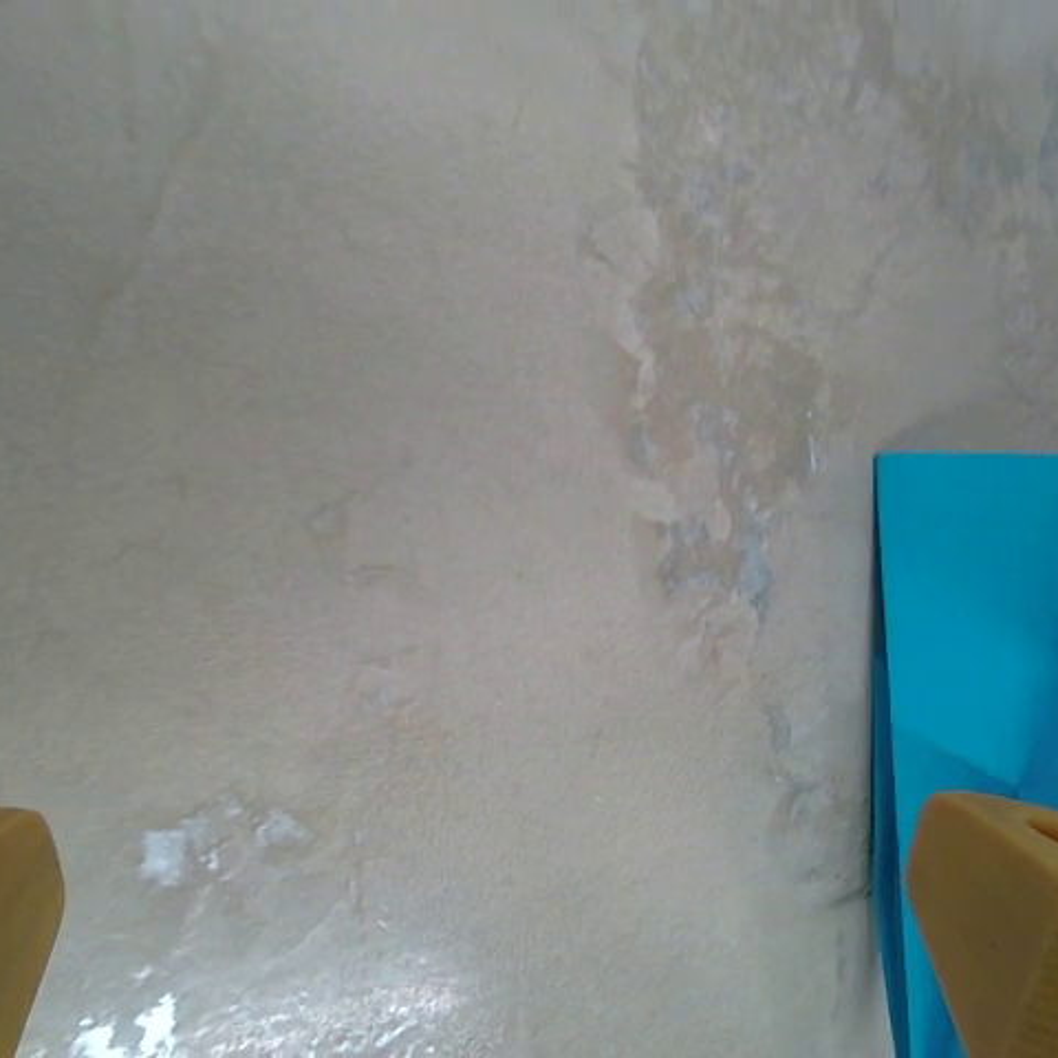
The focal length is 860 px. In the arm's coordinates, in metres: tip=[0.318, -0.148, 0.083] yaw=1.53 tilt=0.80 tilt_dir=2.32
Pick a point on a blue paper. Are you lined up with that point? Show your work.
Blue paper: at (1028, 644)
Going straight down, the gripper lands at: (243, 747)
Error right in the image ≈ 0.234 m
Error up in the image ≈ 0.013 m
Image right, in the arm's axes = (cos(yaw), sin(yaw)) = (cos(1.53), sin(1.53)) = (0.041, 0.999)
Image up, in the arm's axes = (-sin(yaw), cos(yaw)) = (-0.999, 0.041)
Move = error right × image right + error up × image up = 0.234 × (0.041, 0.999) + 0.013 × (-0.999, 0.041) = (-0.003, 0.234) m
New position = tip + move = (0.318, -0.148) + (-0.003, 0.234) = (0.315, 0.086) m
Length of the move = √((-0.003)² + 0.234²) = 0.234 m
Lined up (within 0.02 m)? 0.234 ≥ 0.02, so no
